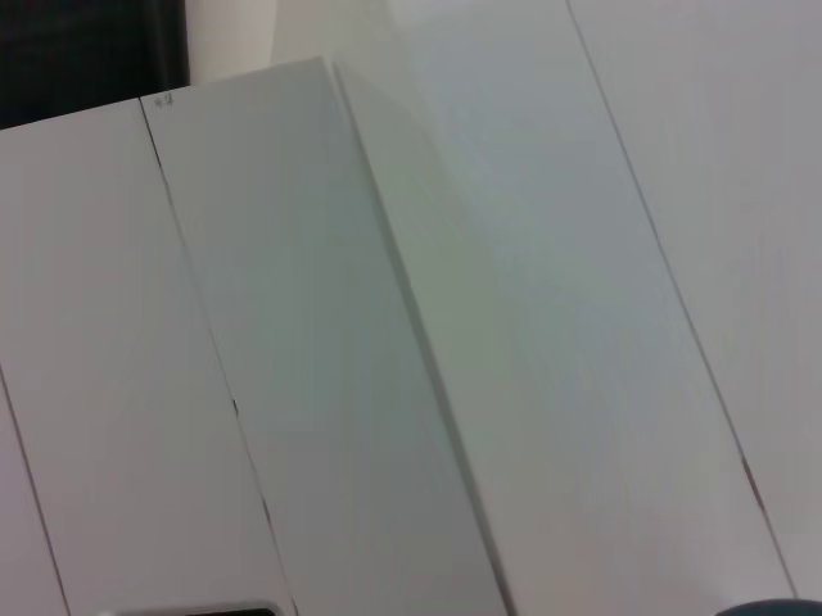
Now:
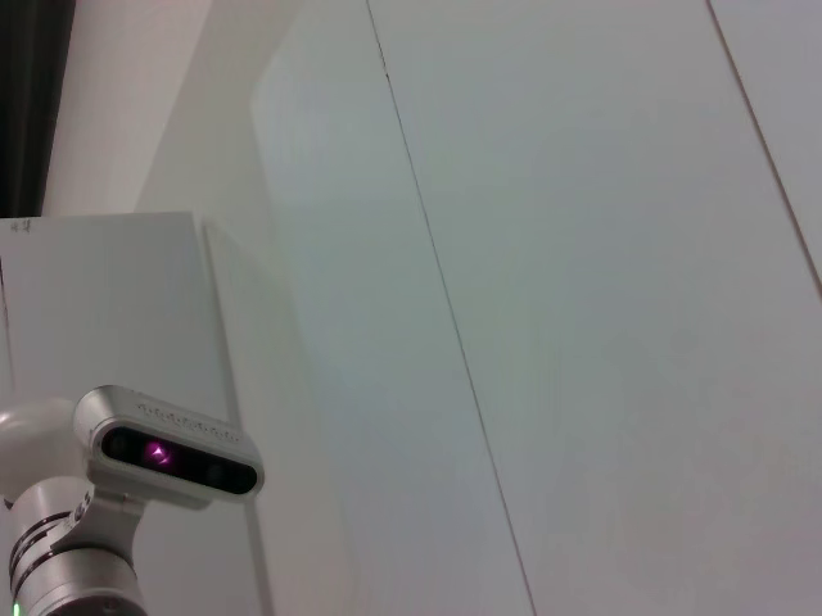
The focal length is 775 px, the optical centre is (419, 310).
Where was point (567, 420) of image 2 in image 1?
[764, 227]
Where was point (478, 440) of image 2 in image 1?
[655, 262]
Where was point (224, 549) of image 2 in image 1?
[406, 391]
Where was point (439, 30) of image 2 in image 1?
out of view
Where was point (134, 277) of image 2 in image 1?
[278, 136]
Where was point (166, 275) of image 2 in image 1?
[308, 128]
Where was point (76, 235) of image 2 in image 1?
[216, 101]
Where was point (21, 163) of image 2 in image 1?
[161, 38]
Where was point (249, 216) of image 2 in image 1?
[377, 49]
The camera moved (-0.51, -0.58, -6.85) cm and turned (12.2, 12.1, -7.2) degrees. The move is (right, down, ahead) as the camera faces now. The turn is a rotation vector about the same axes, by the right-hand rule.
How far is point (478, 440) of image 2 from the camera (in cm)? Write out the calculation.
In image 1: (655, 262)
Lens distortion: small
Corrected for the turn = (655, 262) rotated by (-12.2, -12.1, 7.2) degrees = (480, 446)
Disparity in y = 446 - 440 = 6 px, too small to triangulate
Depth by eye ≈ 78.0 cm
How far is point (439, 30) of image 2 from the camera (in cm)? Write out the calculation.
In image 1: out of view, so can't triangulate
Depth by eye ≈ 77.1 cm
